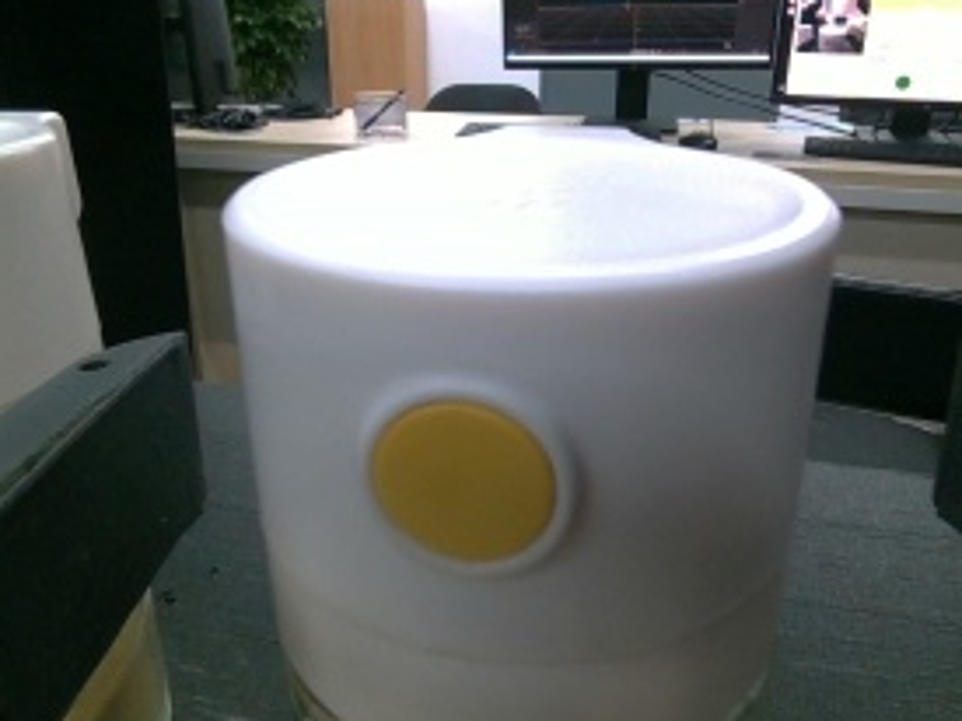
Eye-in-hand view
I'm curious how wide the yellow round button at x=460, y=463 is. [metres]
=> 0.014 metres
